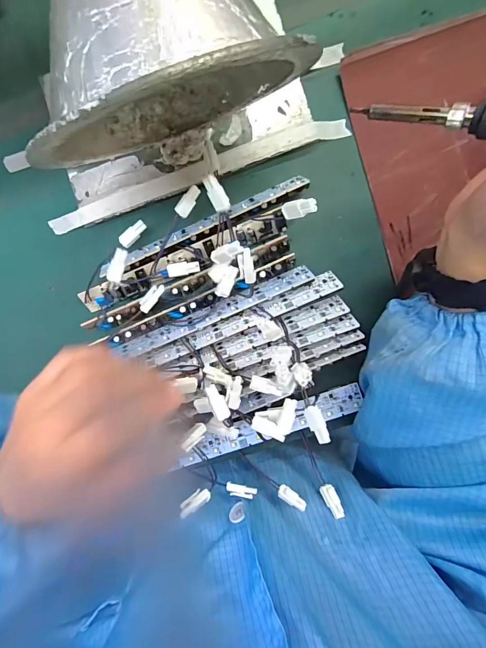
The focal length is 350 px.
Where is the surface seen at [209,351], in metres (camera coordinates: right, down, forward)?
(-0.034, 0.025, 0.305)

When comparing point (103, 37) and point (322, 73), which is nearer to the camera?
point (103, 37)

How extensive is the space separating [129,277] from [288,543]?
0.854 ft

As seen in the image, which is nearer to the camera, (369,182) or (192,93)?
(192,93)

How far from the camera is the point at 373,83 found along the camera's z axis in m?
0.304

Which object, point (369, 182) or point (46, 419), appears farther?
point (369, 182)

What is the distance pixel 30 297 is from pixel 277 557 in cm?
36.0

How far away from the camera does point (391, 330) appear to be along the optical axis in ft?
0.886

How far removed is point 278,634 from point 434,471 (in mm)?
162

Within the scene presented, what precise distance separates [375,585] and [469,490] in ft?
0.320

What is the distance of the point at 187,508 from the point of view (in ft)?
0.822

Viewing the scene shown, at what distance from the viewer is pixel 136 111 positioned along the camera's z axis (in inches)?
10.02

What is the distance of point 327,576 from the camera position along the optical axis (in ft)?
0.896

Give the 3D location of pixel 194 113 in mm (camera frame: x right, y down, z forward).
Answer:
(-42, -164, 268)

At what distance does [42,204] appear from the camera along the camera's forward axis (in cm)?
35.6

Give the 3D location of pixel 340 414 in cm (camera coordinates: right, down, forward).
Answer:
(8.0, 8.0, 31.6)

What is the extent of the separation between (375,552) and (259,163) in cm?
32.3

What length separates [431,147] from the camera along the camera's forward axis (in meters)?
0.320

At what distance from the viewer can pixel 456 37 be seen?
1.015 feet

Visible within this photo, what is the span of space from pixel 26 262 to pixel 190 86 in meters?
0.257

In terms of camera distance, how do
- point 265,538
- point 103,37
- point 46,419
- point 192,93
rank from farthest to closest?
1. point 265,538
2. point 192,93
3. point 46,419
4. point 103,37

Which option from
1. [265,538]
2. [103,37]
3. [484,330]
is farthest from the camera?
[265,538]

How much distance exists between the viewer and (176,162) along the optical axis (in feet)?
0.959
